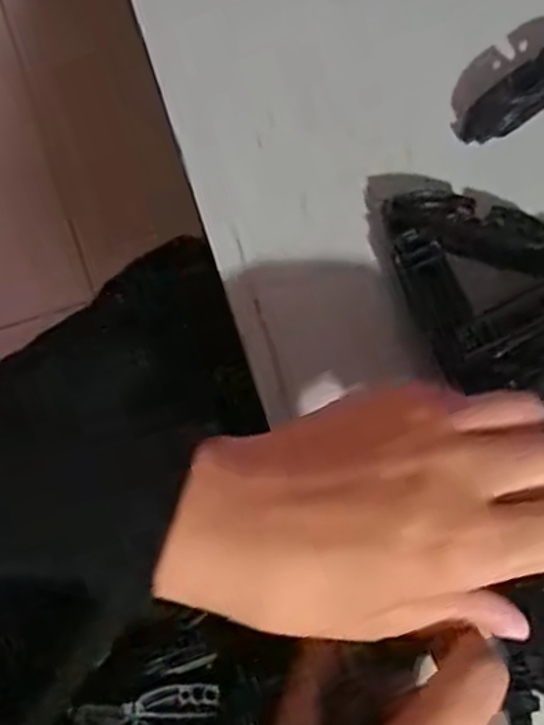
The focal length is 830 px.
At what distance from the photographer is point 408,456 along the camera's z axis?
0.787ft

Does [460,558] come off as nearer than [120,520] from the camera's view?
Yes

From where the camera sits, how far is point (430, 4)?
66.4 cm

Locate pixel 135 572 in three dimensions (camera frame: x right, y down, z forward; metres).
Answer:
(-0.083, 0.129, 0.510)

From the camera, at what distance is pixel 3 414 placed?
1.619 feet

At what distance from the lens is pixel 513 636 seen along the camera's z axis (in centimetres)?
26.8

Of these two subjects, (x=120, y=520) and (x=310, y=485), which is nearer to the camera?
(x=310, y=485)

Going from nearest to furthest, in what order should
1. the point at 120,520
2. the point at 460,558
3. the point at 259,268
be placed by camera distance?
the point at 460,558, the point at 259,268, the point at 120,520

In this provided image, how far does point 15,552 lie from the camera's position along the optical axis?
0.50 metres

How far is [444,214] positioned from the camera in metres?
0.34

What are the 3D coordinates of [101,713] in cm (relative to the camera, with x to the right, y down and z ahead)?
(-10.0, 20.6, 48.5)

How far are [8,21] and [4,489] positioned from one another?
0.87 m

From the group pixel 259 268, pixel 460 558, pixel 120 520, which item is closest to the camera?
pixel 460 558

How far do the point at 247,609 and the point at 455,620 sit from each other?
68mm

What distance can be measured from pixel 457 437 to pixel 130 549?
0.32 meters

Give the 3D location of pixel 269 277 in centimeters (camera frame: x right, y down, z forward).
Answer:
(-0.1, -3.5, 35.2)

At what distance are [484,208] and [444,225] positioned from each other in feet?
0.07

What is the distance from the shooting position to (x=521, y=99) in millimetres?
354

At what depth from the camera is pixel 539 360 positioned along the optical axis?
0.30 meters

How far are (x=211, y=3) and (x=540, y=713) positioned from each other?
1.908ft

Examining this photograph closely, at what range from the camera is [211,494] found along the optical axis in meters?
0.25

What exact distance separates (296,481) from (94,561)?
0.30m
